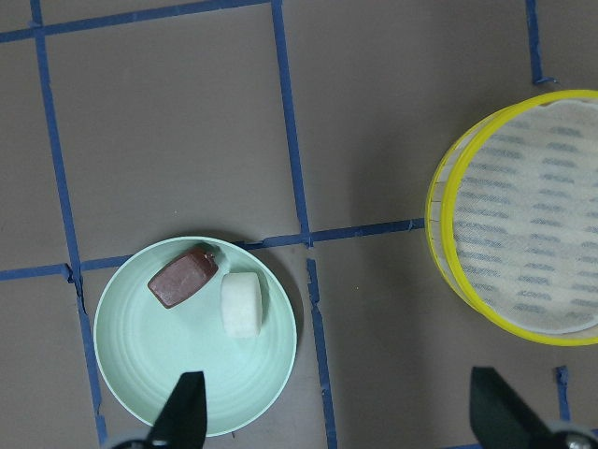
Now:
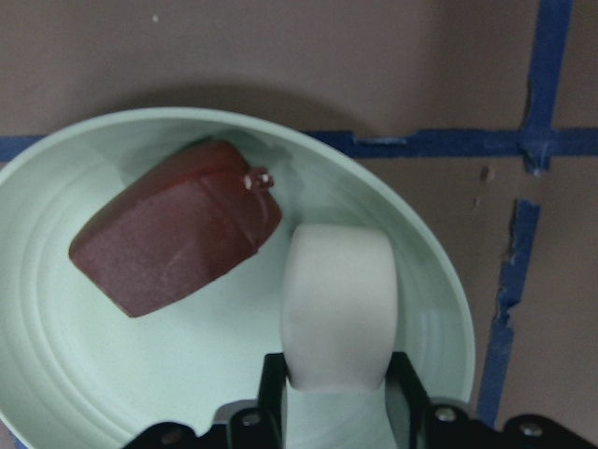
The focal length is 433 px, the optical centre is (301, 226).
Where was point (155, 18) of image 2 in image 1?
[175, 211]
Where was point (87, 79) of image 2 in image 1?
[150, 232]
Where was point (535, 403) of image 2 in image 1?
[342, 350]
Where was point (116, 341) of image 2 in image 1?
[155, 342]
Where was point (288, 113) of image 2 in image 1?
[221, 237]
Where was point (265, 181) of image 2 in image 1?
[211, 256]
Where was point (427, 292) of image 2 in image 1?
[276, 294]
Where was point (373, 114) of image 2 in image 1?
[249, 234]
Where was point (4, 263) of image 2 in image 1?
[114, 304]
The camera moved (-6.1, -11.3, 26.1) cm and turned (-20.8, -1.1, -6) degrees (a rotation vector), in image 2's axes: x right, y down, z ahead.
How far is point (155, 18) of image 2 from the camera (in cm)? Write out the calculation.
In image 1: (175, 211)
Lens distortion: small
Corrected for the turn = (175, 211) rotated by (20.8, 1.1, 6) degrees = (184, 31)
Disparity in x = 184 - 155 = 29 px
Pixels from centre = 184 - 301 = -117 px
Depth = (focal length * move right - pixels from centre * move ahead) / disparity = (433 * (-6.1) - (-117) * 26.1) / 29 = (-2641.3 - (-3053.7)) / 29 = 412.4 / 29 = 14.2 cm
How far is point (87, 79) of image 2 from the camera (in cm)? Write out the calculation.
In image 1: (150, 232)
Lens distortion: small
Corrected for the turn = (150, 232) rotated by (20.8, 1.1, 6) degrees = (158, 52)
Disparity in x = 158 - 87 = 71 px
Pixels from centre = 158 - 301 = -143 px
Depth = (focal length * move right - pixels from centre * move ahead) / disparity = (433 * (-6.1) - (-143) * 26.1) / 71 = (-2641.3 - (-3732.3)) / 71 = 1091 / 71 = 15.4 cm
